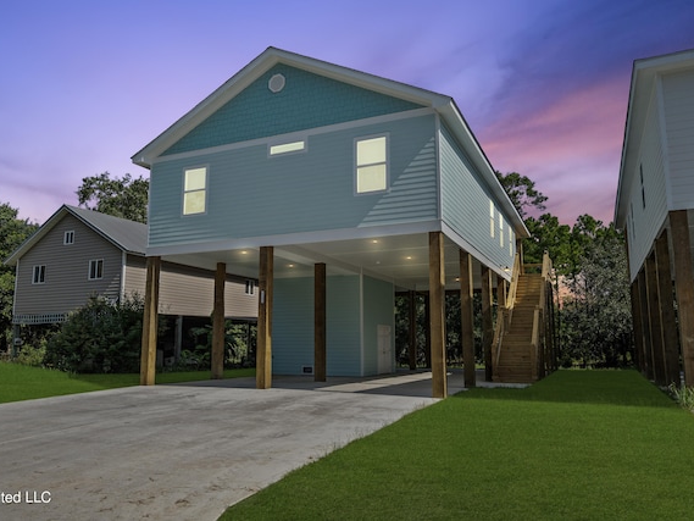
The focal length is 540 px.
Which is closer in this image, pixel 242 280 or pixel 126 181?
pixel 242 280

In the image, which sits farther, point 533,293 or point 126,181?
point 126,181

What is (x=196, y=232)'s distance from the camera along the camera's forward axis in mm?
15866

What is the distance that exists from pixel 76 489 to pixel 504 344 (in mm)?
15411

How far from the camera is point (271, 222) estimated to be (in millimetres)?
14829

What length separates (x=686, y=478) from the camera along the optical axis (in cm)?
533

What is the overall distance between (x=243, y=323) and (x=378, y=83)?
24.6m

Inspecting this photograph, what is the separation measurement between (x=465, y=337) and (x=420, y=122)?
20.3 feet

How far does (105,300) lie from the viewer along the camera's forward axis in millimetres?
24474

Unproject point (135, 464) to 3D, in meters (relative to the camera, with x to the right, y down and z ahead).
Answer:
(-2.43, 2.35, 6.14)

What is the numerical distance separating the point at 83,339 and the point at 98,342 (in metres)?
0.61

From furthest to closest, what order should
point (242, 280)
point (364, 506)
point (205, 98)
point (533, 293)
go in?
point (242, 280), point (533, 293), point (205, 98), point (364, 506)

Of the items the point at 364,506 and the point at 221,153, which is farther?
the point at 221,153

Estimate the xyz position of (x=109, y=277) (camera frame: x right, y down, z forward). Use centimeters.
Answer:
(-1187, 85, 2655)

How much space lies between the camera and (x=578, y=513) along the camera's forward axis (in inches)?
171

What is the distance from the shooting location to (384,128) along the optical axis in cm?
1374

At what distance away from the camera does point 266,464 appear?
6.15 m

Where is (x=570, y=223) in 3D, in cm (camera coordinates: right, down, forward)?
(1769, -291, 4309)

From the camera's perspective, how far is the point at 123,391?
1444cm

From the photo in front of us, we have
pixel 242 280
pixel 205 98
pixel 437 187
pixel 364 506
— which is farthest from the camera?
pixel 242 280

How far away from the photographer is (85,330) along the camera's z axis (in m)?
22.3

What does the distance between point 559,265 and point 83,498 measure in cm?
3946

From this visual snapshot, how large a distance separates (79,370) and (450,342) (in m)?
22.1
